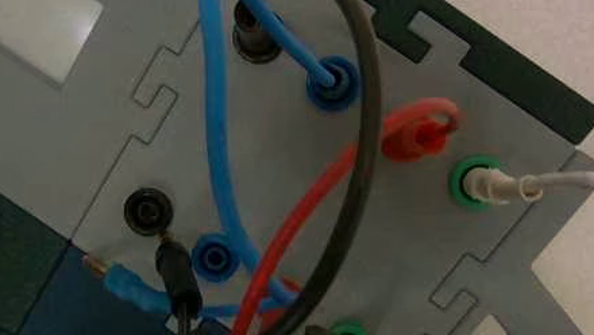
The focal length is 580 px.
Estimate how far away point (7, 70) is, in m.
0.16
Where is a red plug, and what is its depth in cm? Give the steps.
Pixel: (417, 126)
Endpoints: (411, 104), (428, 155)
Span in pixels = √((428 - 411)² + (155 - 104)²) = 54 px
Physical span ≈ 1.4 cm
Distance from the camera = focal length × physical span / span in pixels = 580 × 1.4 / 54 = 15.0 cm
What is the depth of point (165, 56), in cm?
15.4
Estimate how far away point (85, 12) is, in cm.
15.5
